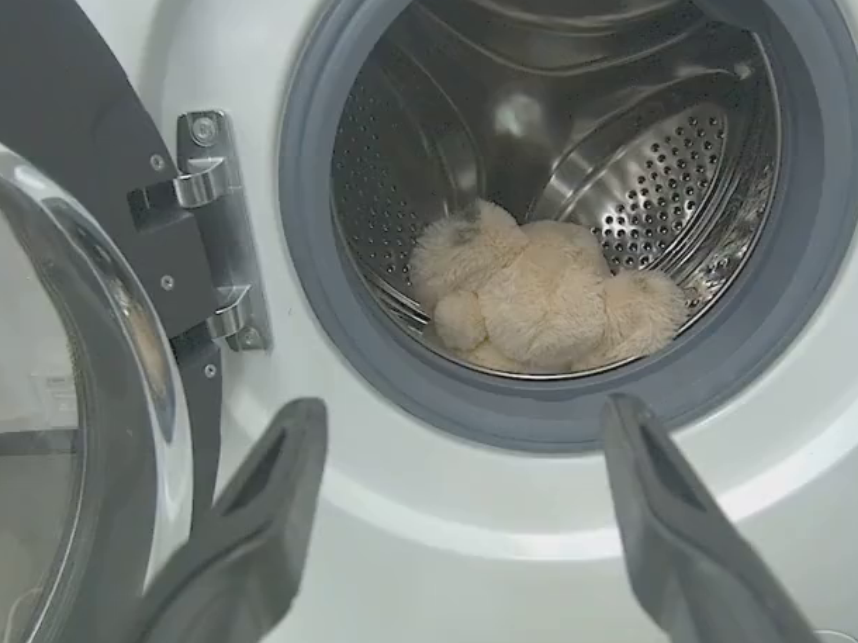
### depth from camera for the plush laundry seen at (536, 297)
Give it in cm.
52.2 centimetres, roughly.

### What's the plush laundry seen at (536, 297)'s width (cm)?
My estimate is 12.2 centimetres.

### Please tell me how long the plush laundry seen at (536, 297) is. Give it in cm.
About 21.1 centimetres.

